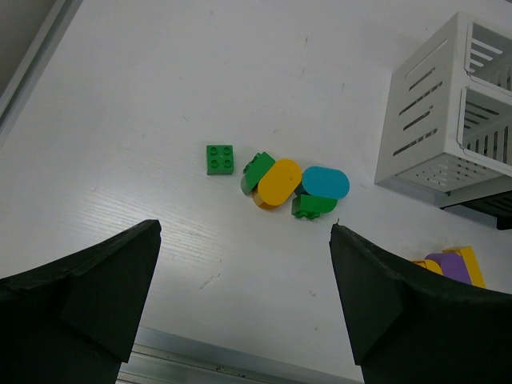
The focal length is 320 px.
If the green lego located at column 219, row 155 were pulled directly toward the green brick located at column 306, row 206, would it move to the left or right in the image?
right
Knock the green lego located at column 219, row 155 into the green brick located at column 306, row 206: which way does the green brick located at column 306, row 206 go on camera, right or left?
right
